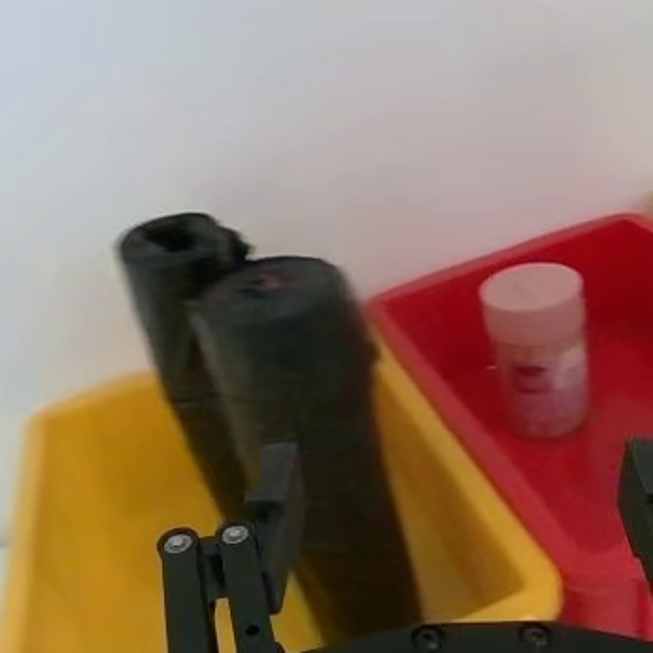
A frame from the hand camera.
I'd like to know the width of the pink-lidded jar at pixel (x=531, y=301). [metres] 0.047 m
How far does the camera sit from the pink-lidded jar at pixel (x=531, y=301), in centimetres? 37.3 cm
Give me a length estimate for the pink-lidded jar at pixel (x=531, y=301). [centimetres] 9.3 cm
